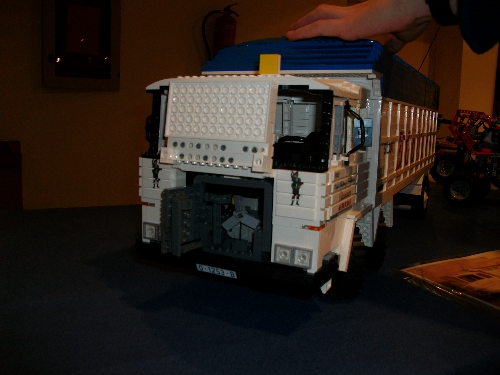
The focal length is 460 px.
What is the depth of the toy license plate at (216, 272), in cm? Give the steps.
Endpoints: (196, 266), (236, 275)
True span ~ 3.6 cm
Span in pixels = sqrt((236 - 196)**2 + (275 - 266)**2) = 41 px
Depth = focal length * true span / span in pixels = 460 * 3.6 / 41 = 40.4 cm
